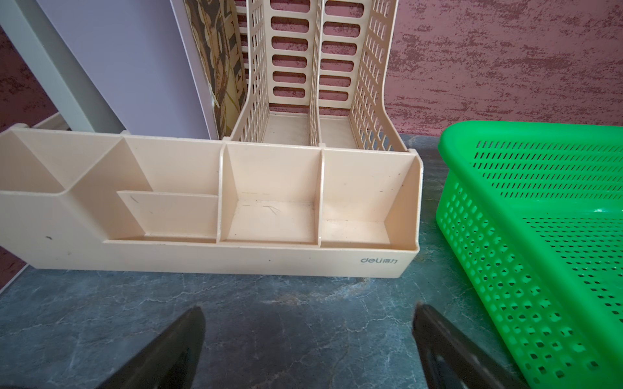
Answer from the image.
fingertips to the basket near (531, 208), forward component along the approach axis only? 7.2 inches
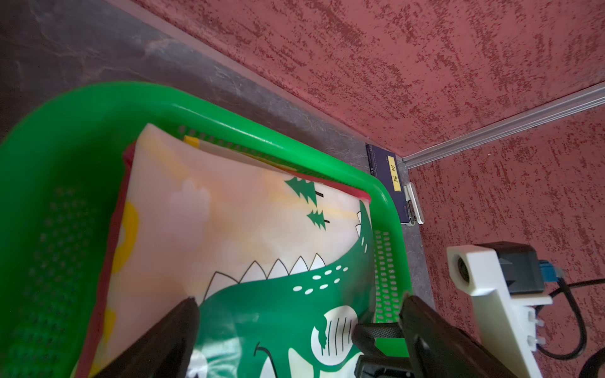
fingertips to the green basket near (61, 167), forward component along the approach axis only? 1.6 inches
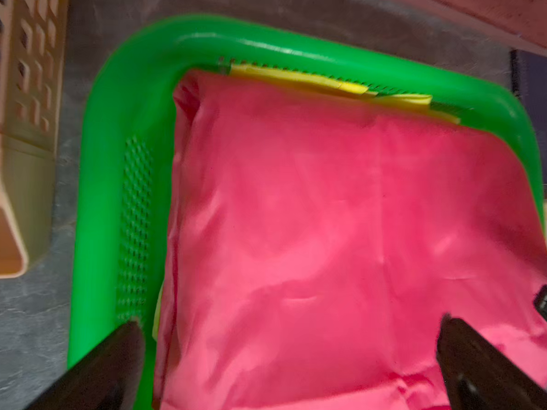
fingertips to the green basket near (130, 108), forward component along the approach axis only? 3.9 inches
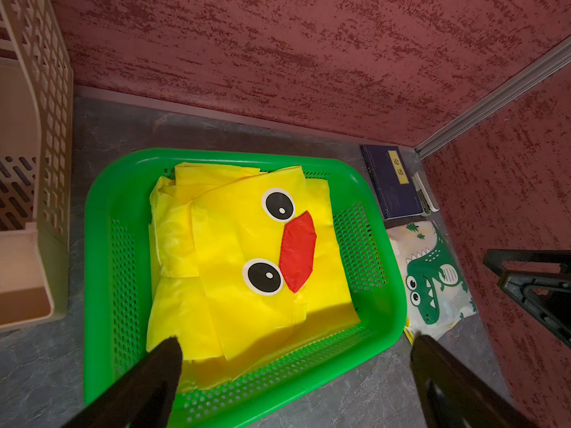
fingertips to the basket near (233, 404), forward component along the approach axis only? 2.5 inches
